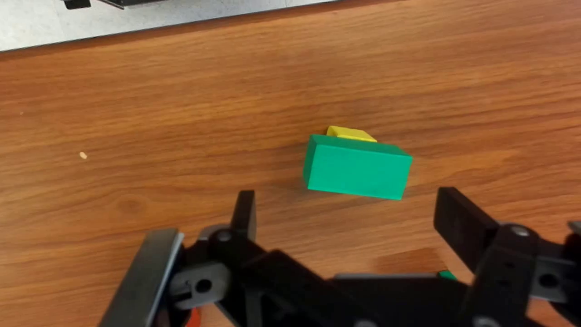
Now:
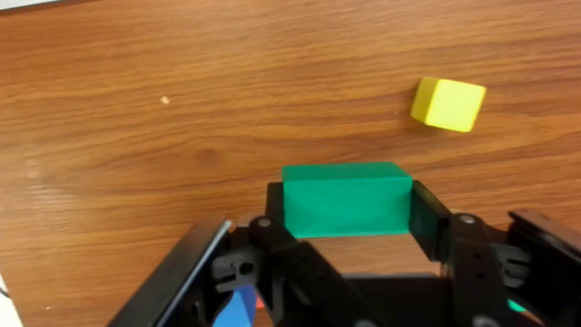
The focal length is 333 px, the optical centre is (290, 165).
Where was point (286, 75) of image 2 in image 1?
[203, 129]
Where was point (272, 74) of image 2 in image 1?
[190, 128]
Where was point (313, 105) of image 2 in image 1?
[232, 155]
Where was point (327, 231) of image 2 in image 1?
hidden
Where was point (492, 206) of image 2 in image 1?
[401, 238]
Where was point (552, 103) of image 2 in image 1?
[443, 148]
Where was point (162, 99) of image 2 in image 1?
[81, 154]
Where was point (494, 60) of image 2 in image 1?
[392, 112]
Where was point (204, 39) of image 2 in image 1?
[119, 97]
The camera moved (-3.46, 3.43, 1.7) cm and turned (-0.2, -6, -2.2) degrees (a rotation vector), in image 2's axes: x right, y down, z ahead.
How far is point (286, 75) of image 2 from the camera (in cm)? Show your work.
In image 1: (203, 129)
Lens distortion: small
Without the rotation = (203, 129) rotated by (0.2, 6, 2.2) degrees = (241, 126)
Parallax in y = 126 − 75 = 51 px
Pixels from centre = 126 − 165 = -39 px
Depth = (focal length × move down − pixels from centre × move ahead) / parallax = (333 × 3.43 − (-39) × 1.7) / 51 = (1142.19 − (-66.3)) / 51 = 1208.49 / 51 = 23.7 cm
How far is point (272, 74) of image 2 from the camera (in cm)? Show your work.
In image 1: (190, 128)
Lens distortion: small
Without the rotation = (190, 128) rotated by (0.2, 6, 2.2) degrees = (228, 125)
Parallax in y = 125 − 74 = 51 px
Pixels from centre = 125 − 165 = -40 px
Depth = (focal length × move down − pixels from centre × move ahead) / parallax = (333 × 3.43 − (-40) × 1.7) / 51 = (1142.19 − (-68)) / 51 = 1210.19 / 51 = 23.7 cm
